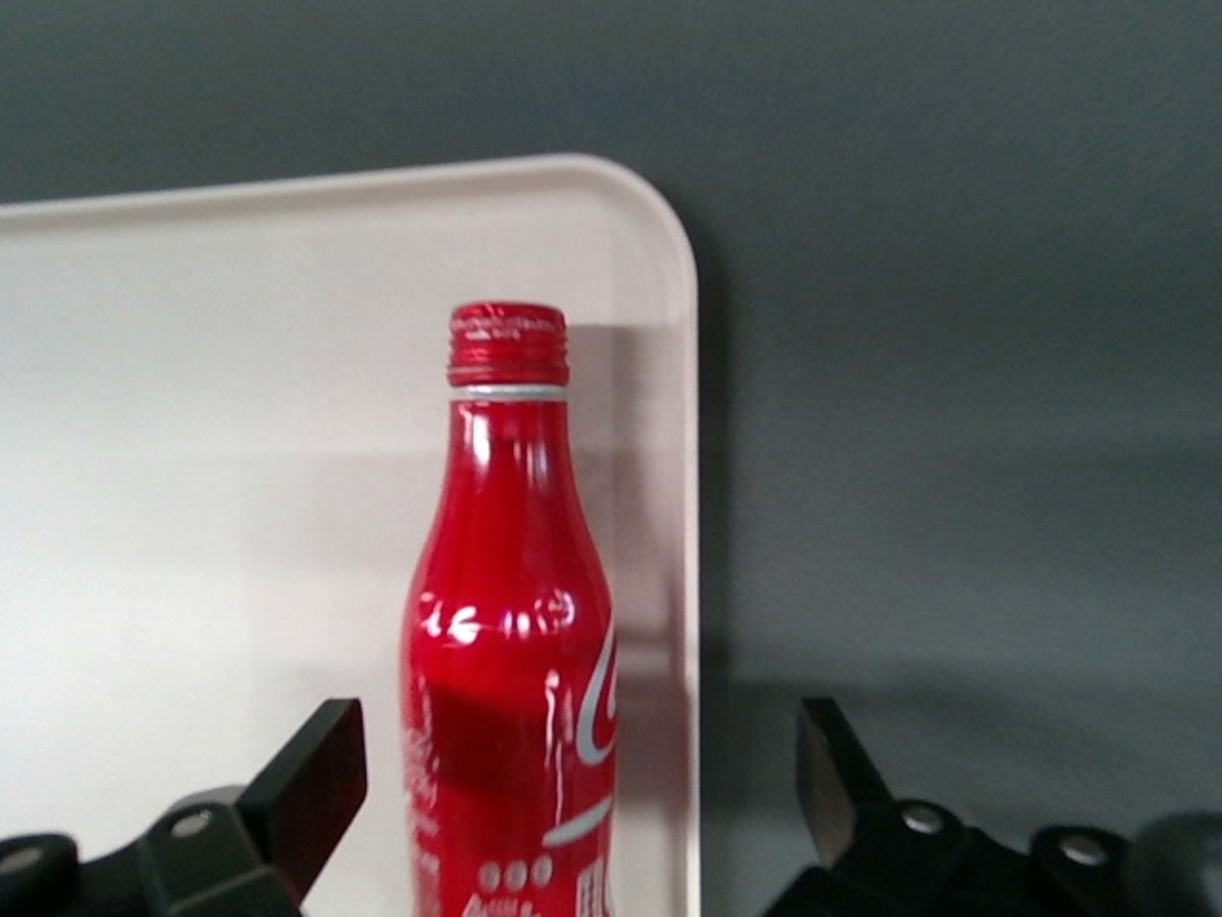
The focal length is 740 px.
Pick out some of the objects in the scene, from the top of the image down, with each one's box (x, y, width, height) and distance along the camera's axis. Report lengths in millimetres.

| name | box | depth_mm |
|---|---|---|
| white tray | [0, 157, 699, 760] | 227 |
| red coca-cola bottle | [401, 302, 216, 615] | 154 |

